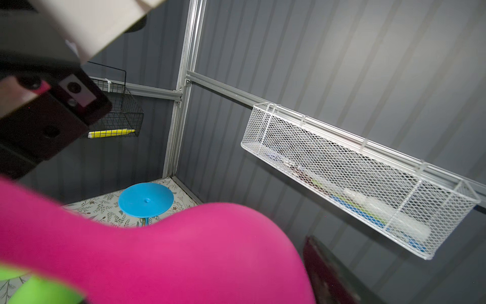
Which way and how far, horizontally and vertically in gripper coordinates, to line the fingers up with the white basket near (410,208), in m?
You'd move 0.283 m to the right and 0.113 m down.
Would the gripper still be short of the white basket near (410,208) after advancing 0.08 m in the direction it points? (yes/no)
Yes.
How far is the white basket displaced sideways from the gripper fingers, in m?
0.283 m to the right, roughly.
